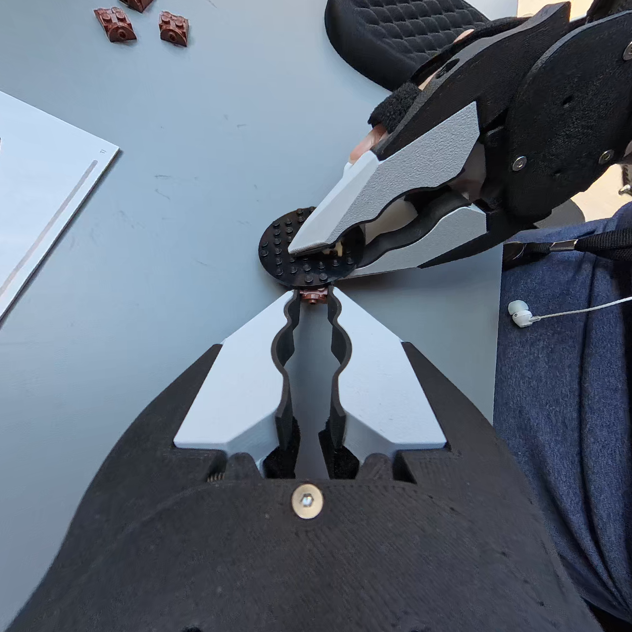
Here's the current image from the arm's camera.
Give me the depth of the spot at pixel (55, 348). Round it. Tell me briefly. 5 inches.
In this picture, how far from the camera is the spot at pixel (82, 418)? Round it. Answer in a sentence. The camera is 5 inches from the spot at pixel (82, 418).
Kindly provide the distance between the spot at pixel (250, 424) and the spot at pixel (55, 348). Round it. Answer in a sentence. They're about 5 inches apart.
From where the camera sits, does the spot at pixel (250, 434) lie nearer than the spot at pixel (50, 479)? Yes.
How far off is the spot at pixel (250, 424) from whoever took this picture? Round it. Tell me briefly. Somewhere near 3 inches.
